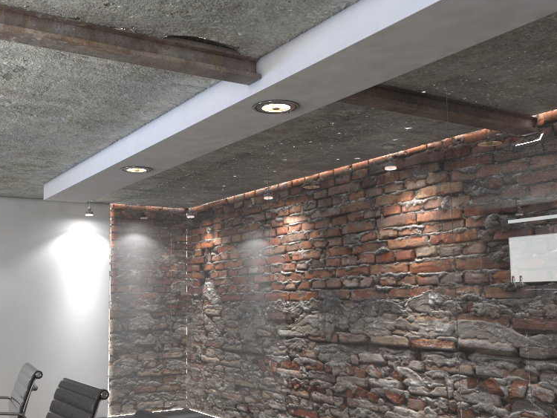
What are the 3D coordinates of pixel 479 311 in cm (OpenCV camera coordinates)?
(85, 44, 285)

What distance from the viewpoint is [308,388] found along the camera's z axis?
378cm

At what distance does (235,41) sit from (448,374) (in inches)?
67.4

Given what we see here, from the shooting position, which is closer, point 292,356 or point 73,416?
point 73,416

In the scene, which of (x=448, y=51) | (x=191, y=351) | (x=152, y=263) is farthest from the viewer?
(x=152, y=263)

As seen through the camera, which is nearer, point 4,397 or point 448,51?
point 448,51

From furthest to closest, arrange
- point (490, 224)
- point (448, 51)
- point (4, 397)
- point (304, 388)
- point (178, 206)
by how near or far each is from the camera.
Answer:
point (178, 206) > point (304, 388) > point (4, 397) > point (490, 224) > point (448, 51)

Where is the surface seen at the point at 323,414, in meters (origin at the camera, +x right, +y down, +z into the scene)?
(0.25, 1.14, 3.66)

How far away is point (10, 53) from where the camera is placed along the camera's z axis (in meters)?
2.59

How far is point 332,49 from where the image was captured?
233 cm

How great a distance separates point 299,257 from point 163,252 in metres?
1.97

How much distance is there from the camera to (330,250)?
12.1ft

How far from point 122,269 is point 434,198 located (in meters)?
3.96

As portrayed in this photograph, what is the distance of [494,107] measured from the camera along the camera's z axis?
285 centimetres

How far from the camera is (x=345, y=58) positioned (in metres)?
2.37

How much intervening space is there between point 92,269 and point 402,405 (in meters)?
4.18

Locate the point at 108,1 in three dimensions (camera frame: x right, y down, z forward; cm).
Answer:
(-56, -69, 216)

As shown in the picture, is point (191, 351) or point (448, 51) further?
point (191, 351)

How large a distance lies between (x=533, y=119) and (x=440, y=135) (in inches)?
18.8

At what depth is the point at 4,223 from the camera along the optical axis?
20.0ft

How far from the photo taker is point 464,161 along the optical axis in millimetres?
2966

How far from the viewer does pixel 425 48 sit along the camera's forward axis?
230cm

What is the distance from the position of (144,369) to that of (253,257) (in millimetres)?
2041
